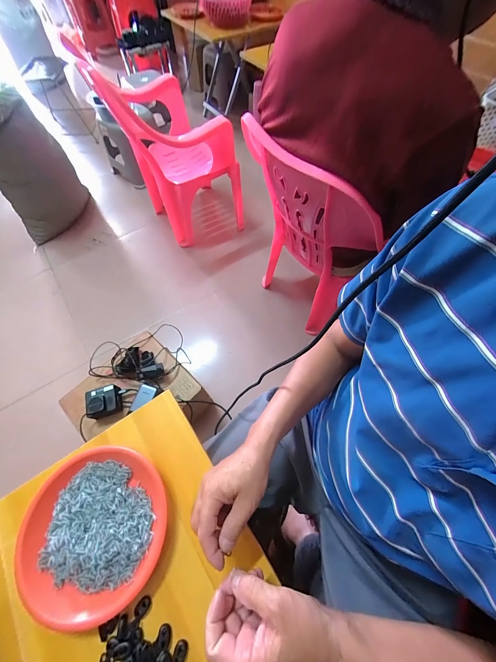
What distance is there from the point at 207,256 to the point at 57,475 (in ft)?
3.695

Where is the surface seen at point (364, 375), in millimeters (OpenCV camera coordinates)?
(140, 53, 293)

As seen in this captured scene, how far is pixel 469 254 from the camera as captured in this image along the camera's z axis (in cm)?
18.5

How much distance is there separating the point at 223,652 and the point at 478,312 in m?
0.382

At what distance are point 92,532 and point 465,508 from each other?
438mm

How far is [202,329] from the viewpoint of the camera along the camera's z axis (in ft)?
3.804

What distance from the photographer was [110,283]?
1.206m

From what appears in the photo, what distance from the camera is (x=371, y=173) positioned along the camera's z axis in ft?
1.437

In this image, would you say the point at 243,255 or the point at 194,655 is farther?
the point at 243,255

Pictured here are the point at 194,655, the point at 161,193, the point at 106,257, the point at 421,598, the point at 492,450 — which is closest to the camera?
the point at 492,450

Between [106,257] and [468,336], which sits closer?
[468,336]

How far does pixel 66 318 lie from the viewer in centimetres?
109.7

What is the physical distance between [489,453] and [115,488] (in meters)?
0.445

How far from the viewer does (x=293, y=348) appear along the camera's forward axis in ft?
3.944

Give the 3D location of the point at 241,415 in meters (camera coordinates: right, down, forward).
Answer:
(-0.013, 0.185, 0.534)

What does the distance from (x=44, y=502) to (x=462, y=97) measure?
855 millimetres

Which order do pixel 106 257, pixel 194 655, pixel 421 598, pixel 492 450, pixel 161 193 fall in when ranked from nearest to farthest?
1. pixel 492 450
2. pixel 194 655
3. pixel 421 598
4. pixel 161 193
5. pixel 106 257

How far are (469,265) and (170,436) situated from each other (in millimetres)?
430

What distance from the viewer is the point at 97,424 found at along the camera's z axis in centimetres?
67.1

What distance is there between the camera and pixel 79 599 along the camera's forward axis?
30.8 cm

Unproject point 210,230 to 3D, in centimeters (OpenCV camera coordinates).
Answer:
(-20.3, -54.3, 131.8)

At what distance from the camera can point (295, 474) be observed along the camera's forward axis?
0.461m

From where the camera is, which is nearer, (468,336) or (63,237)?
(468,336)
